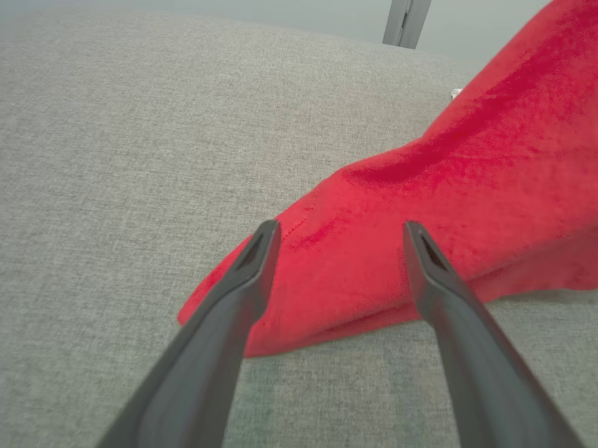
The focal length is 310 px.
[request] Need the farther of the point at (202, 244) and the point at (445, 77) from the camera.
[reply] The point at (445, 77)
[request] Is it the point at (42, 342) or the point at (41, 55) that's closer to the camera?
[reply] The point at (42, 342)
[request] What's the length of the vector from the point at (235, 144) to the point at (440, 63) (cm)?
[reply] 26.1 cm
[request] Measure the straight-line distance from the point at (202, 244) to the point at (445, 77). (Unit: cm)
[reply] 28.0 cm
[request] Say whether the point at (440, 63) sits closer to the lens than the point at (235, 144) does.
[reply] Nope
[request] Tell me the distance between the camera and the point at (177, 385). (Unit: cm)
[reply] 6.1 cm
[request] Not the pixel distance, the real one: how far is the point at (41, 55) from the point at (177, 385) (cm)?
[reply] 31.0 cm
